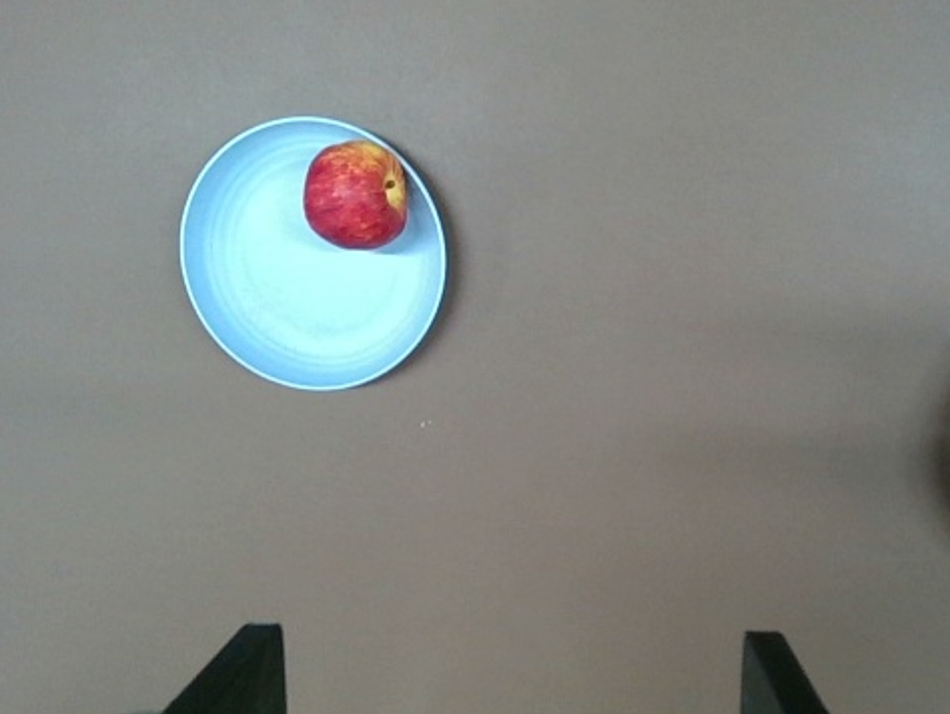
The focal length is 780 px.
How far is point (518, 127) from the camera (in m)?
0.571
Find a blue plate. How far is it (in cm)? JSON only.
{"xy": [313, 313], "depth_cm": 59.8}
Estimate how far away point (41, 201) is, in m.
0.595
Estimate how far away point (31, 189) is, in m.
0.593
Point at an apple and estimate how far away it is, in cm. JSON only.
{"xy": [353, 187], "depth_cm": 50.8}
